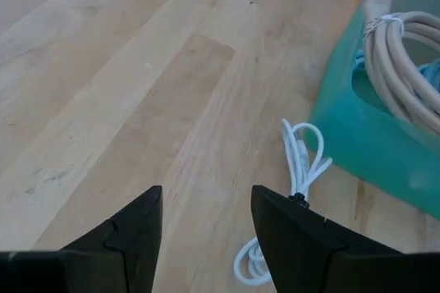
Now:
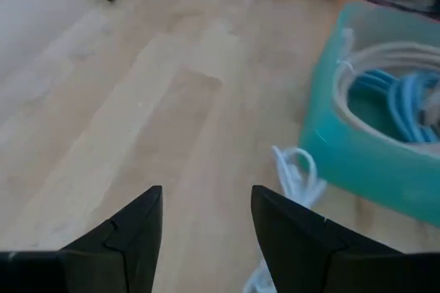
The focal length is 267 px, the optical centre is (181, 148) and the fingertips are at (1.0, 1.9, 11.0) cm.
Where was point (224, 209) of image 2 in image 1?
[226, 177]
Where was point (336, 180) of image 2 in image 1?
[341, 160]
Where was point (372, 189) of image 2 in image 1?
[377, 174]
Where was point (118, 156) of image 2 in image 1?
[122, 114]
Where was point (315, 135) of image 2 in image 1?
[327, 112]
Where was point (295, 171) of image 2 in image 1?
[302, 146]
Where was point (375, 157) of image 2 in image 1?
[387, 140]
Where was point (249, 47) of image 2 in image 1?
[267, 19]
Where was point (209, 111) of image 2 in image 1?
[220, 78]
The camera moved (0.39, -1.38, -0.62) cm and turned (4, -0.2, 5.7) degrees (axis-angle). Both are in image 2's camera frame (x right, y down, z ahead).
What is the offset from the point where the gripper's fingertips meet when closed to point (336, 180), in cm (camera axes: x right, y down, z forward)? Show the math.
Match in image 1: (341, 160)
Lens distortion: small
With the camera's turn undone = (341, 160) rotated by (-4, 0.2, -5.7) degrees = (344, 163)
Disparity in y = 163 − 180 = -17 px
Pixels from centre = 163 − 148 = 15 px
Depth = (focal length × move down − pixels from centre × move ahead) / disparity = (267 × (-1.38) − 15 × (-0.62)) / (-17) = (-368.46 − (-9.3)) / (-17) = -359.16 / (-17) = 21.1 cm
Right of the camera ≈ 12.4 cm
Down from the camera ≈ 2.6 cm
From the fingertips = (right, down, depth) − fingertips = (12.4, 2.6, 21.1) − (1.0, 1.9, 11.0) = (11.4, 0.7, 10.1) cm
If I closed now, would that point be between the fingertips? no
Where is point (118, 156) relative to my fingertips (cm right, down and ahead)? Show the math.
Match in image 1: (122, 114)
Lens distortion: small
With the camera's turn undone = (122, 114) rotated by (-4, 0.2, -5.7) degrees = (121, 139)
Disparity in y = 139 − 156 = -17 px
Pixels from centre = 139 − 148 = -9 px
Depth = (focal length × move down − pixels from centre × move ahead) / disparity = (267 × (-1.38) − (-9) × (-0.62)) / (-17) = (-368.46 − 5.58) / (-17) = -374.04 / (-17) = 22.0 cm
Right of the camera = (x − centre x) × depth / focal length = (118 − 181) × 22.0 / 267 = -5.2 cm
Down from the camera = (y − centre y) × depth / focal length = (156 − 148) × 22.0 / 267 = 0.7 cm
From the fingertips = (right, down, depth) − fingertips = (-5.2, 0.7, 22.0) − (1.0, 1.9, 11.0) = (-6.2, -1.2, 11.0) cm
If I closed now, would that point be between the fingertips? no
